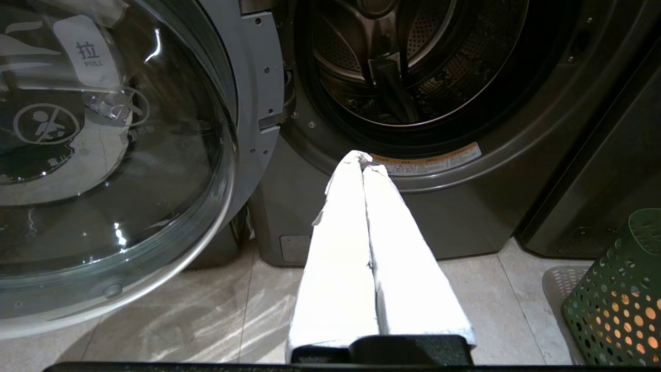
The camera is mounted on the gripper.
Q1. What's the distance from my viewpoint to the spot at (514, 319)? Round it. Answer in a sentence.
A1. Seen from the camera, the spot at (514, 319) lies at a depth of 31 inches.

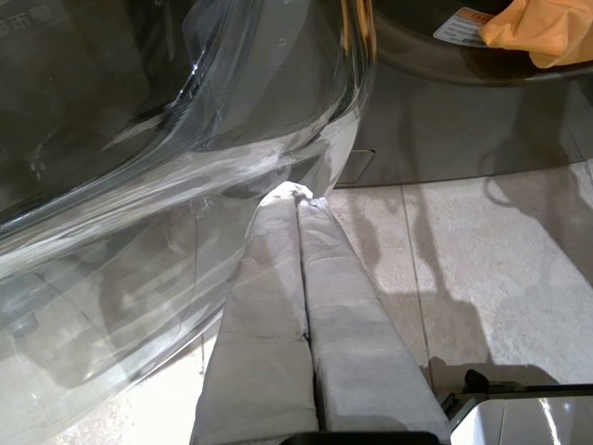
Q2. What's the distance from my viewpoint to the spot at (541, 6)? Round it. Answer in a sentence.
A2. Seen from the camera, the spot at (541, 6) lies at a depth of 17 inches.

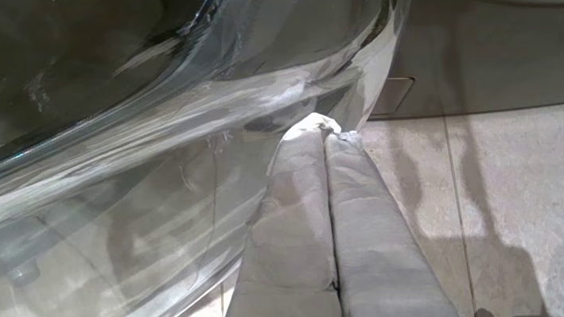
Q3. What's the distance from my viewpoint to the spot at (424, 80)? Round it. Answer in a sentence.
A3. Seen from the camera, the spot at (424, 80) lies at a depth of 25 inches.

